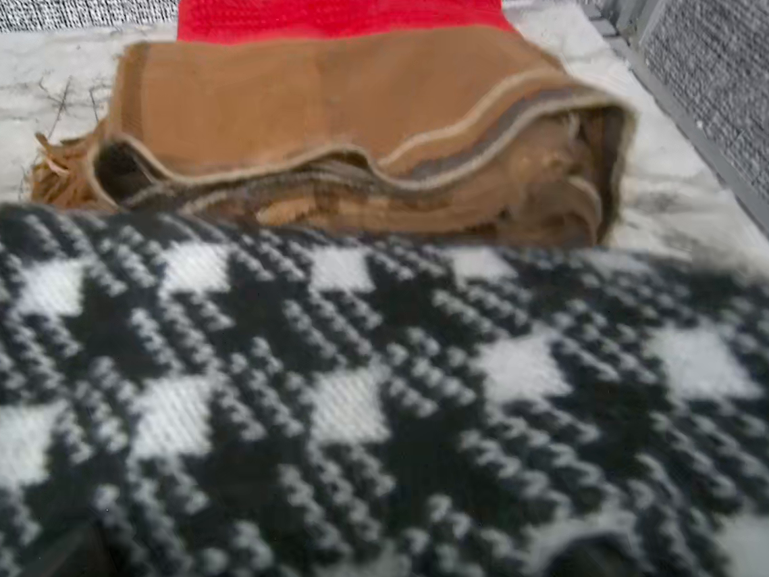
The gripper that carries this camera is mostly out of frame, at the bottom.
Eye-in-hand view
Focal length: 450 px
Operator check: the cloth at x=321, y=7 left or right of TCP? left
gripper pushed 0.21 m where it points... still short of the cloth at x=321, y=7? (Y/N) Y
